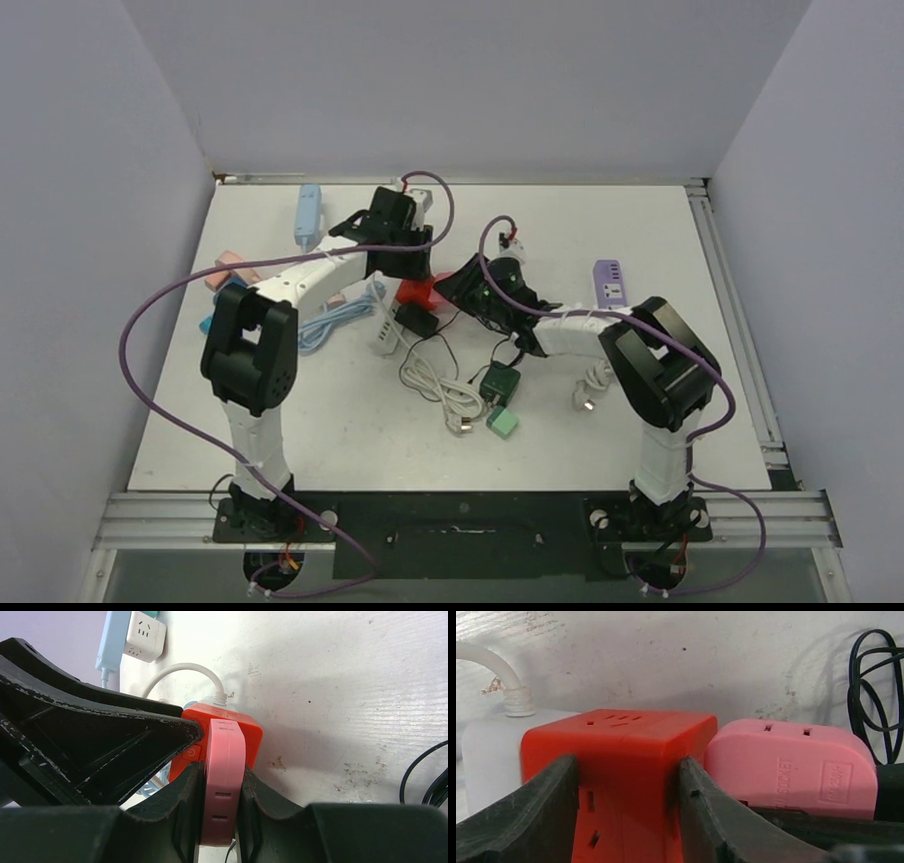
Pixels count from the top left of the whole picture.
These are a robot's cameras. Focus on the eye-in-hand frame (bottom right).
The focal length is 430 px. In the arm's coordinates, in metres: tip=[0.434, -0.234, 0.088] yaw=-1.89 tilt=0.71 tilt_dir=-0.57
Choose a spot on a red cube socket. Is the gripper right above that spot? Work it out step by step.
Red cube socket: at (640, 734)
Spot straight below the gripper: (627, 763)
Error right in the image ≈ 0.004 m
Error up in the image ≈ 0.011 m
Image right, in the arm's axes = (cos(yaw), sin(yaw)) = (cos(-1.89), sin(-1.89)) = (-0.314, -0.949)
Image up, in the arm's axes = (-sin(yaw), cos(yaw)) = (0.949, -0.314)
Move = error right × image right + error up × image up = 0.004 × (-0.314, -0.949) + 0.011 × (0.949, -0.314) = (0.009, -0.007) m
New position = tip + move = (0.434, -0.234) + (0.009, -0.007) = (0.443, -0.241) m
Distance to move = √(0.009² + (-0.007)²) = 0.011 m
Lined up (within 0.02 m)? 0.011 < 0.02, so yes
